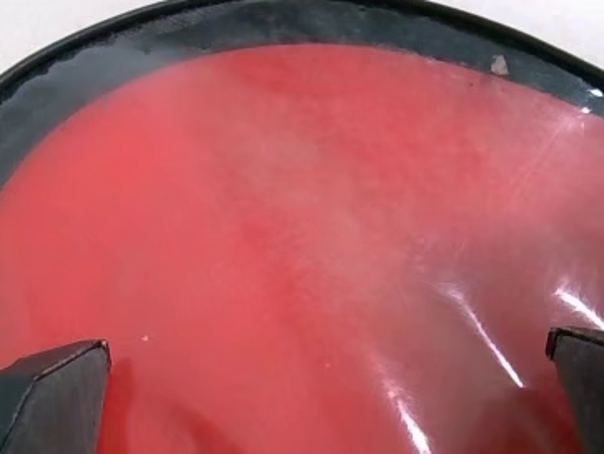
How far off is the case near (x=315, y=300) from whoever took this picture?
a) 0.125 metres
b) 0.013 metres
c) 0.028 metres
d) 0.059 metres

a) 0.125 metres

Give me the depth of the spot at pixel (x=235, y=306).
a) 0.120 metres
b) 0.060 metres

a) 0.120 metres

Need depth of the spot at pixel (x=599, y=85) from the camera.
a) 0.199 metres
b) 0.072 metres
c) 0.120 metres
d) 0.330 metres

a) 0.199 metres

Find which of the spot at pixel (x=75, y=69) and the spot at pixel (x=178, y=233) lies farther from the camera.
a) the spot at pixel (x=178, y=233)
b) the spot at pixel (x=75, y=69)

b) the spot at pixel (x=75, y=69)

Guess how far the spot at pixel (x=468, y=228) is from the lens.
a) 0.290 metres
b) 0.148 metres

b) 0.148 metres

